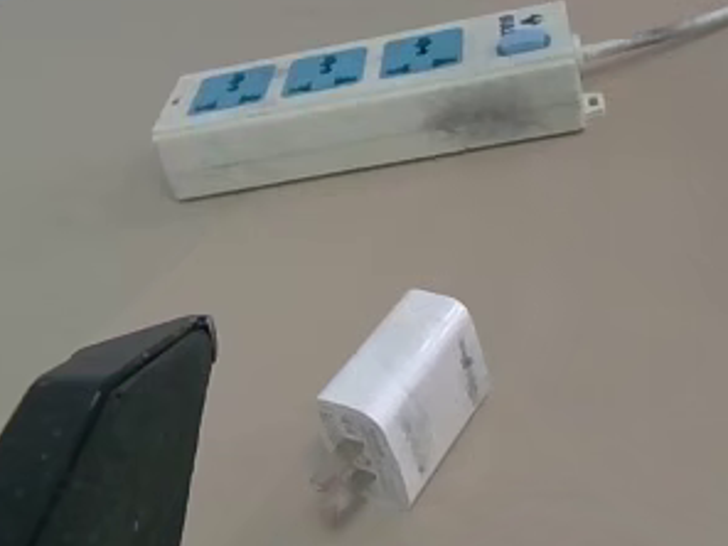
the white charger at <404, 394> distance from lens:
9.4 in
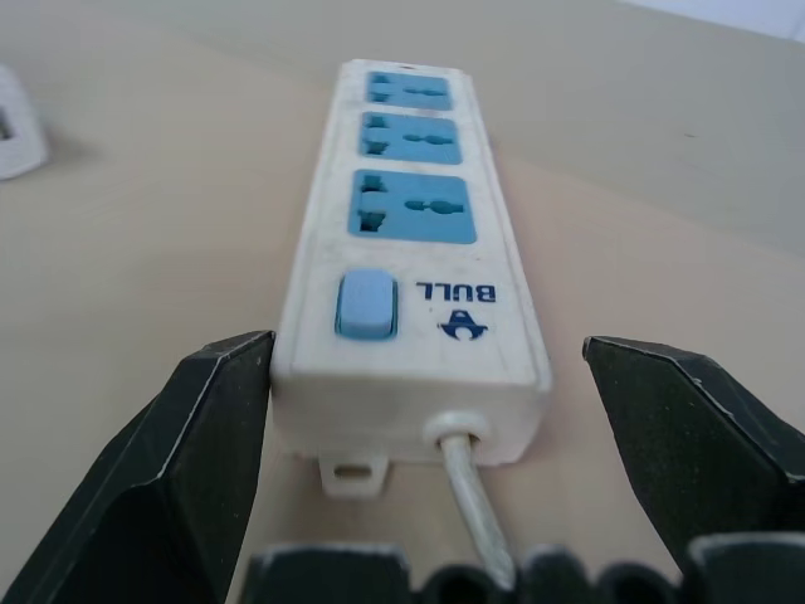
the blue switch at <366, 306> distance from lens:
4.0 in
